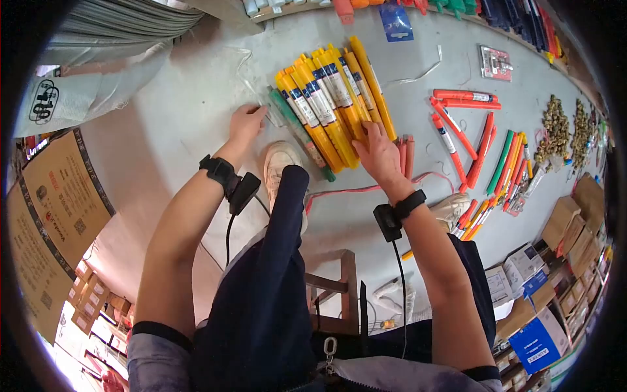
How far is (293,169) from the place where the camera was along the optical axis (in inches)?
12.61

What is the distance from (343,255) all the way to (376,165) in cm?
37.0

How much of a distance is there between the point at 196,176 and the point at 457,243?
1.923ft

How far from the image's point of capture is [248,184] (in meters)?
0.305

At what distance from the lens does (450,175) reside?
1.586ft

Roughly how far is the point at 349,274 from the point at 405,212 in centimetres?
32.9

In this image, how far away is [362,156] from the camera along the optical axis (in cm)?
34.7

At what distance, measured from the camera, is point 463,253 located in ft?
1.290

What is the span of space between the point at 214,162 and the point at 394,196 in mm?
284

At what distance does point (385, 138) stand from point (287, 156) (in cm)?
20.1

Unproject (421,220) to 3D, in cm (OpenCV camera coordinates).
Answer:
(16.2, 3.5, 27.8)

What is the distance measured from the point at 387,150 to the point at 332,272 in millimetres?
458

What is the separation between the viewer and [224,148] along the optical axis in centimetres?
28.3

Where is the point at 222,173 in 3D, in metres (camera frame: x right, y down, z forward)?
(-0.134, -0.034, 0.266)

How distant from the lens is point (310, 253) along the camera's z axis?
639mm

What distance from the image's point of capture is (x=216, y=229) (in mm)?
533

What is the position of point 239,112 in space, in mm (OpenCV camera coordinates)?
(-141, -157, 327)

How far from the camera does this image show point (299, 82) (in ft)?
1.084
